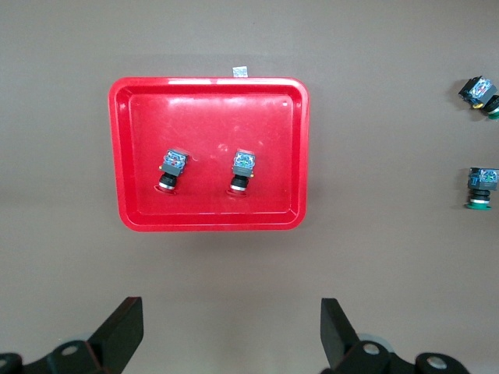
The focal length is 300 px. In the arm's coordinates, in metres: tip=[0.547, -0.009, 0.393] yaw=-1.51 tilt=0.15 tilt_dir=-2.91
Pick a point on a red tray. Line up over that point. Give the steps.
Red tray: at (205, 117)
Going straight down, the gripper lands at: (240, 176)
Error right in the image ≈ -0.059 m
Error up in the image ≈ 0.101 m
Image right, in the arm's axes = (cos(yaw), sin(yaw)) = (cos(-1.51), sin(-1.51)) = (0.061, -0.998)
Image up, in the arm's axes = (-sin(yaw), cos(yaw)) = (0.998, 0.061)
Move = error right · image right + error up · image up = -0.059 · (0.061, -0.998) + 0.101 · (0.998, 0.061) = (0.097, 0.065) m
Goal = tip + move = (0.547, -0.009) + (0.097, 0.065) = (0.644, 0.056) m
Distance to move = √(0.097² + 0.065²) = 0.117 m
Lined up before moving (within 0.02 m)? 0.117 ≥ 0.02, so no
